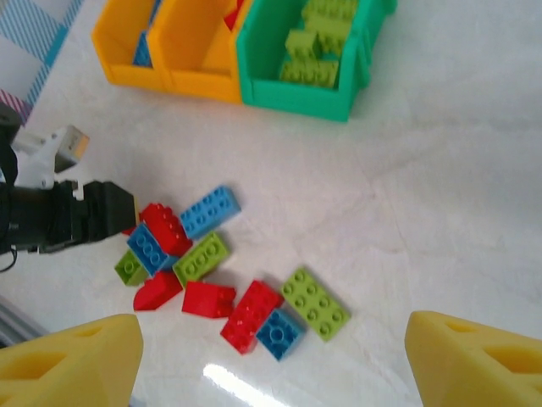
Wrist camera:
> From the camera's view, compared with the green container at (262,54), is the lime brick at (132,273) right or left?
Left.
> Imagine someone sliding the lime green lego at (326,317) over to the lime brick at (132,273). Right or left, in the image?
Left.
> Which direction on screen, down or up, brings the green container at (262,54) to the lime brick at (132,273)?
Down.
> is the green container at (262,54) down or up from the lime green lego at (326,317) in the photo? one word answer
Up.
